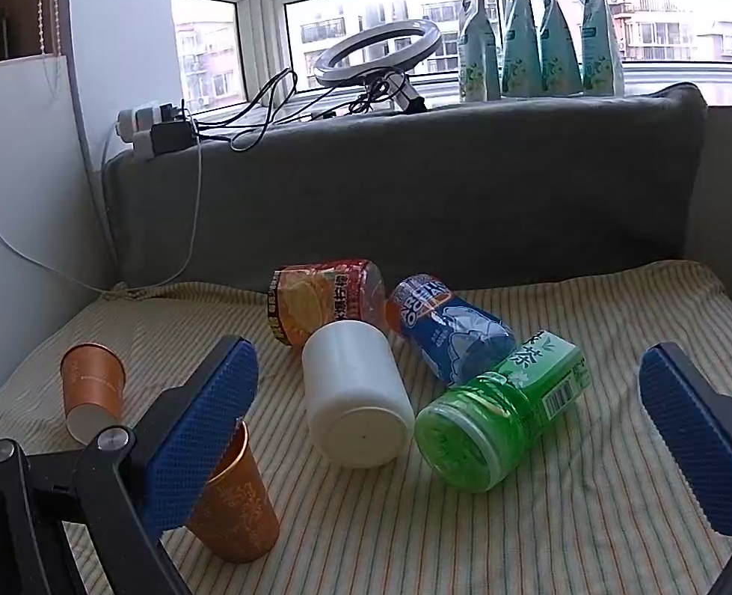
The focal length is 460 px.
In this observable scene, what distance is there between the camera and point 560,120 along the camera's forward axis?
450 mm

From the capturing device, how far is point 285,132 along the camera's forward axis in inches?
21.20

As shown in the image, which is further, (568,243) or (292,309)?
(568,243)

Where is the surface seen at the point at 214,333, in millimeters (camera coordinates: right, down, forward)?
(-180, 47, 529)

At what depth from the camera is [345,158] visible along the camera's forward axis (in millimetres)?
528

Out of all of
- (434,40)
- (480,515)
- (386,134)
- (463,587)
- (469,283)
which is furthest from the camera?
(434,40)

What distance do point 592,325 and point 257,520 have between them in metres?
0.332

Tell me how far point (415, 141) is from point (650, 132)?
0.276 meters

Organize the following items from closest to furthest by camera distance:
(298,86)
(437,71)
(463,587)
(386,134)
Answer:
(463,587) → (386,134) → (437,71) → (298,86)

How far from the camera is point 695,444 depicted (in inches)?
2.85

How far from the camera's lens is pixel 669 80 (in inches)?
36.07

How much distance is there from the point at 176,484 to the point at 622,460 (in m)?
0.285

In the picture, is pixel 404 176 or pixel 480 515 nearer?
pixel 480 515

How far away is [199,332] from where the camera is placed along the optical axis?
1.760ft

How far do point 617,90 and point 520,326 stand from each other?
1.351 ft

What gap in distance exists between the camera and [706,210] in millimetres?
449

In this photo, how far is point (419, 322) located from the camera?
0.386 metres

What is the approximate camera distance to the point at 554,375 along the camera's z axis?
0.950ft

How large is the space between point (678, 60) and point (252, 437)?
4.636 ft

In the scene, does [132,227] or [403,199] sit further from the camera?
[132,227]

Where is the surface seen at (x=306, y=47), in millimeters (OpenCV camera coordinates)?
(-207, -744, 1249)

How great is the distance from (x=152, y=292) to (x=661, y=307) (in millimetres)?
678

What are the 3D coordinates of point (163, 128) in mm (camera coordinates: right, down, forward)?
(-307, -230, 598)
